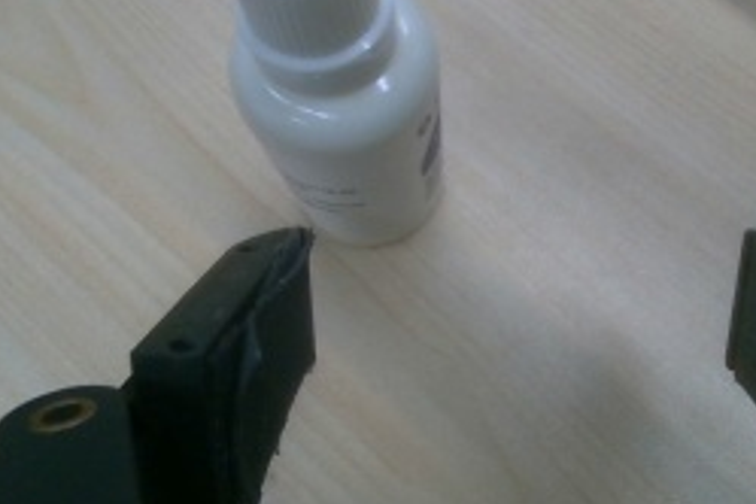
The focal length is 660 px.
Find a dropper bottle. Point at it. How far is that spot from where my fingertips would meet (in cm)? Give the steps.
Where the fingertips would meet: pixel (512, 262), depth ≈ 11.2 cm
Dropper bottle: pixel (338, 89), depth ≈ 8.5 cm
Forward = object depth - fingertip depth = 8.5 - 11.2 = -2.7 cm
Right of the fingertips ≈ -2.5 cm
Down from the fingertips ≈ -2.4 cm
Distance = √(forward² + right² + down²) = √((-2.7)² + (-2.5)² + (-2.4)²) = 4.4 cm
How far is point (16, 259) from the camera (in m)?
0.137
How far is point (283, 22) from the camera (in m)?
0.075
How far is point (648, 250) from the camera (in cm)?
13.9
